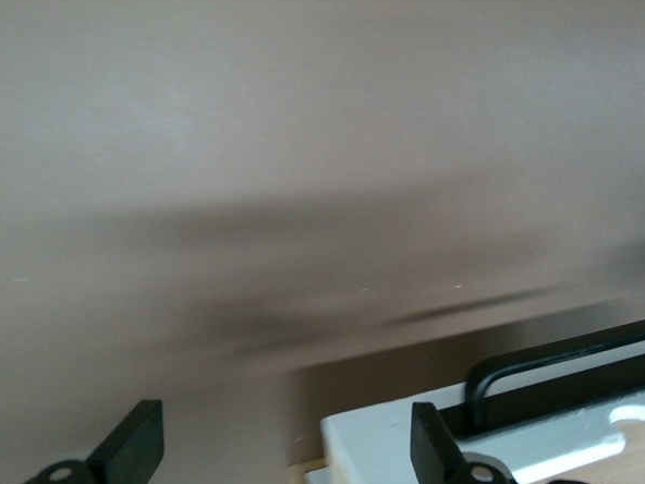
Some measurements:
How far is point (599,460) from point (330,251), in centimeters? ~22.7 centimeters.
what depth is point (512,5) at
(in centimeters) ~34.5 centimeters.
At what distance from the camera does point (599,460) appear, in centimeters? ~26.0 centimeters.
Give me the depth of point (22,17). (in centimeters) ~25.0 centimeters.
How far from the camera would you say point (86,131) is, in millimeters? ~274 millimeters.
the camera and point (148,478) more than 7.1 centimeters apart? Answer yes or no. Yes.
